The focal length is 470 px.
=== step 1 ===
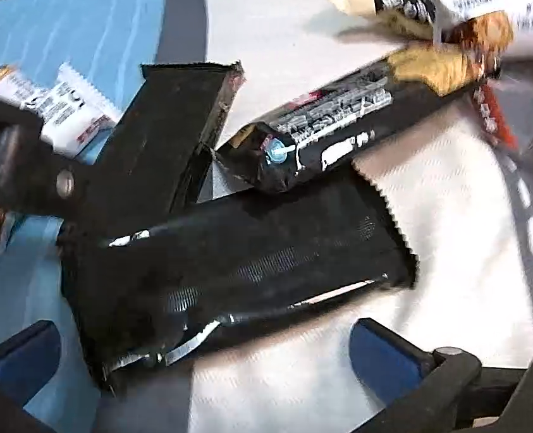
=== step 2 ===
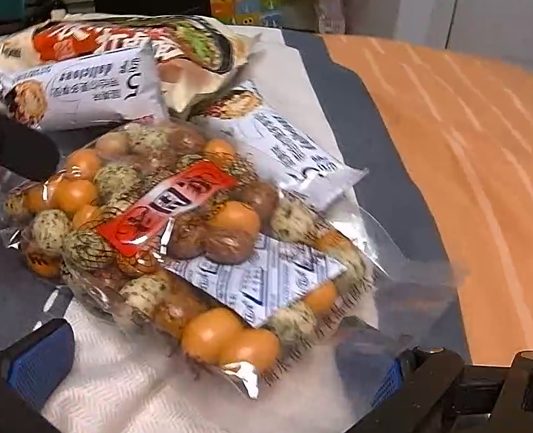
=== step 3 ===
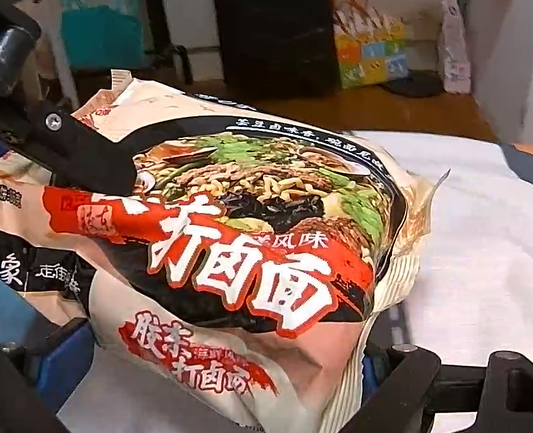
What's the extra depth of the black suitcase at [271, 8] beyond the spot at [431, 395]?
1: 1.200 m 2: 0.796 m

1

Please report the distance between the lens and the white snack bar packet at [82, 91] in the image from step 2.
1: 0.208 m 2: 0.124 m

1

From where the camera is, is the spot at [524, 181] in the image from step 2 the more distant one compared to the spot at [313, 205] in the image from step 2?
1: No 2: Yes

2

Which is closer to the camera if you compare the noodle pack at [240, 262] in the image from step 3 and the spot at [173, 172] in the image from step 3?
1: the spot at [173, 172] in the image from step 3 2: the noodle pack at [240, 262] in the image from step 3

2

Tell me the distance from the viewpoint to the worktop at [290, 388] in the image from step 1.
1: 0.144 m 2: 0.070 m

1

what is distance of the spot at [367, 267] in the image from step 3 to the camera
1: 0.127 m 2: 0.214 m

1

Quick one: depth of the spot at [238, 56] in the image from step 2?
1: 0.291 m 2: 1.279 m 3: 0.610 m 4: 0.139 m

1

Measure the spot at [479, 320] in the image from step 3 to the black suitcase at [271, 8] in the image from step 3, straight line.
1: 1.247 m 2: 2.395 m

1

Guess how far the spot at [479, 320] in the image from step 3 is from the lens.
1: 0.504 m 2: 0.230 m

2

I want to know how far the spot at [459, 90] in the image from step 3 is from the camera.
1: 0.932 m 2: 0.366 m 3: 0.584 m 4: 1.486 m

4

